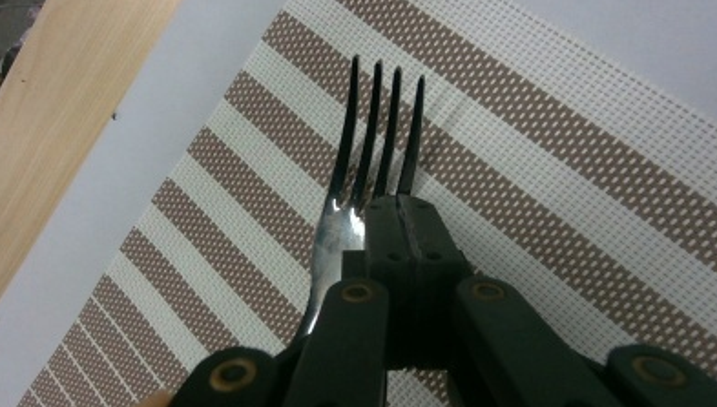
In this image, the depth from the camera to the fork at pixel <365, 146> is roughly 0.124 m.
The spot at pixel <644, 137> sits 0.105 m from the camera.
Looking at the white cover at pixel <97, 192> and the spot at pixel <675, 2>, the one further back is the white cover at pixel <97, 192>.
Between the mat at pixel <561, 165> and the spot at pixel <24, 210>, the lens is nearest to the mat at pixel <561, 165>.
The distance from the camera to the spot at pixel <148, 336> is 0.143 m.
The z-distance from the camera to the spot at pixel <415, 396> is 0.109 m.
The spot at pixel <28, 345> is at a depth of 0.165 m.
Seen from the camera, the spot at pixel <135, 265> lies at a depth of 0.146 m.
